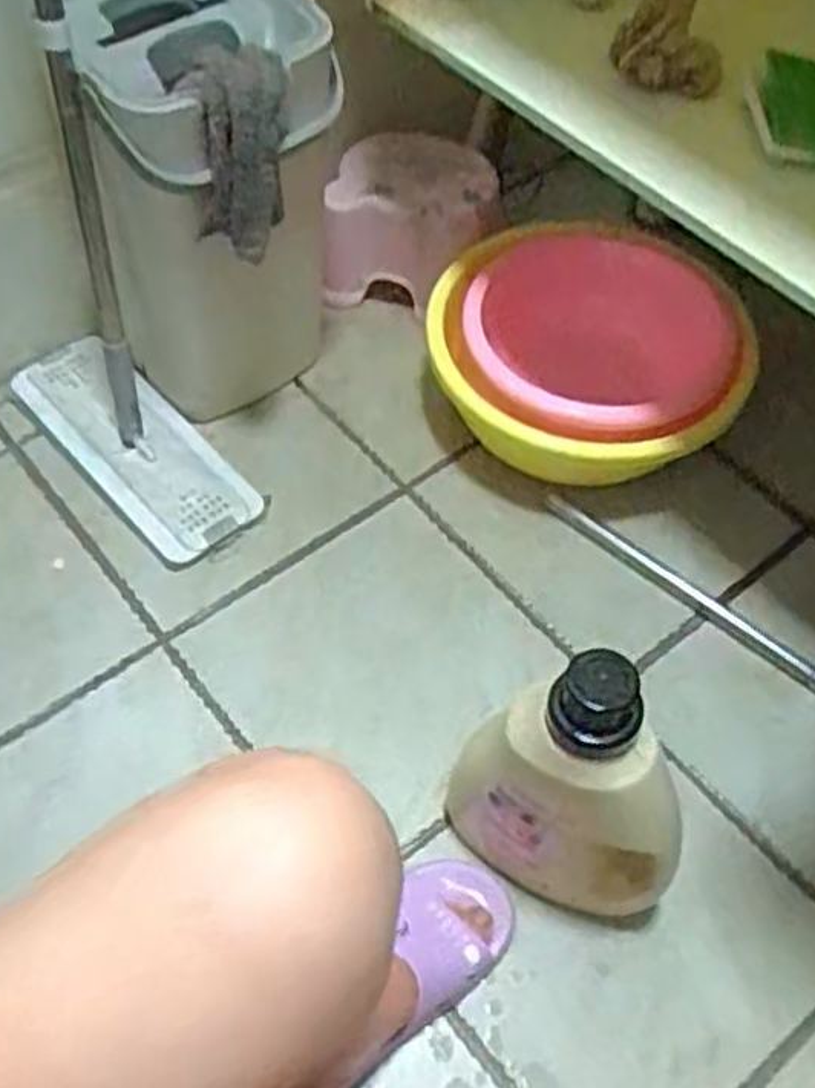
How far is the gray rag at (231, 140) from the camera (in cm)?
84.7
